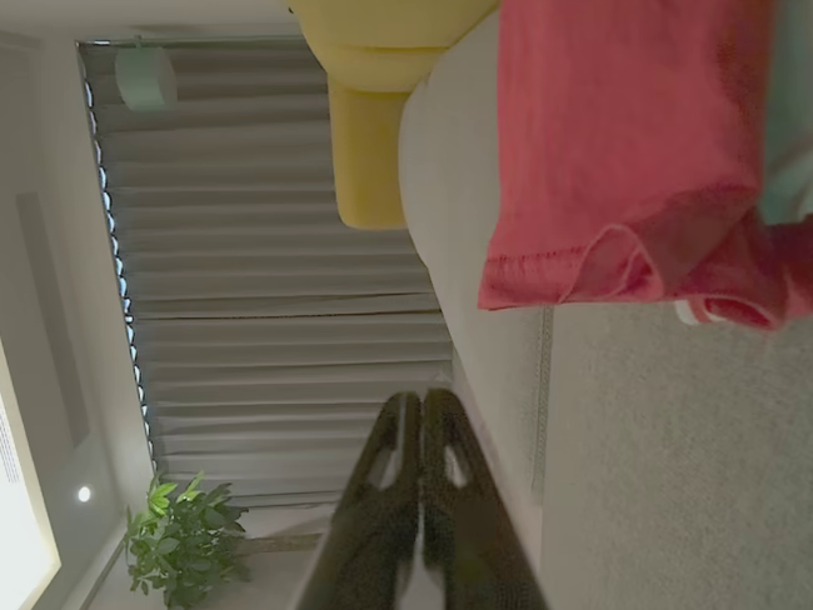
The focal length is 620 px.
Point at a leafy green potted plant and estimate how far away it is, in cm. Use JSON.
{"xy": [184, 534], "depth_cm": 338.6}
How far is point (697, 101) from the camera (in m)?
0.125
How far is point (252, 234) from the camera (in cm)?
368.6
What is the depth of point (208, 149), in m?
3.509
